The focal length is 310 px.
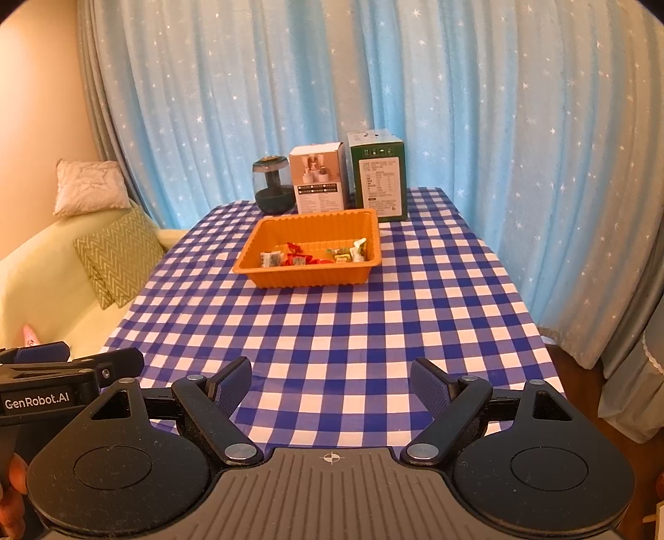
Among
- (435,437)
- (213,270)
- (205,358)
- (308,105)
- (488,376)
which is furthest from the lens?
(308,105)

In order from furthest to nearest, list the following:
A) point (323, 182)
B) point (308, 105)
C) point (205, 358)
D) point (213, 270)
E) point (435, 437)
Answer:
point (308, 105), point (323, 182), point (213, 270), point (205, 358), point (435, 437)

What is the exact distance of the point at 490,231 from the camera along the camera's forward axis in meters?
1.02

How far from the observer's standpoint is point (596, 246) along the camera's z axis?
2.907 ft

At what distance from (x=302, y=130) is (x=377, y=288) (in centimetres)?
76.2

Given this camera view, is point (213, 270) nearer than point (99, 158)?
Yes

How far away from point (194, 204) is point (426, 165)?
1123 mm

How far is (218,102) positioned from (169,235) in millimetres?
707

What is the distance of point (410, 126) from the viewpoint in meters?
0.87

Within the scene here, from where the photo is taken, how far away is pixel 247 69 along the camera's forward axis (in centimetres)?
92.2

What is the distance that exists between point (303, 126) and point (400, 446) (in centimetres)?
105.4

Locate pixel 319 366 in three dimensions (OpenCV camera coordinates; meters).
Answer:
(-0.016, 0.113, 0.438)

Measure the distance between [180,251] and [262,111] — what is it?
0.62m

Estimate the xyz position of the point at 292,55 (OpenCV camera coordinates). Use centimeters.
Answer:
(-13.0, -80.0, 84.9)

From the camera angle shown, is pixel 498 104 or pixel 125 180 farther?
pixel 125 180

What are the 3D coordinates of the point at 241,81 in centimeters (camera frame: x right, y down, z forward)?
(-34.0, -78.5, 96.3)

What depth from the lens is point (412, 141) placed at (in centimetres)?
90.2

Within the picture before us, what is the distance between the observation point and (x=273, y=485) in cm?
4.7

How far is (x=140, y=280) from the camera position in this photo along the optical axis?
4.029 ft

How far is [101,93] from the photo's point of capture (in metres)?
1.09

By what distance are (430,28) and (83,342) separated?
1698mm

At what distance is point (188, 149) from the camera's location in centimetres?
124.3

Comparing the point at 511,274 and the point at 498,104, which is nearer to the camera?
the point at 498,104
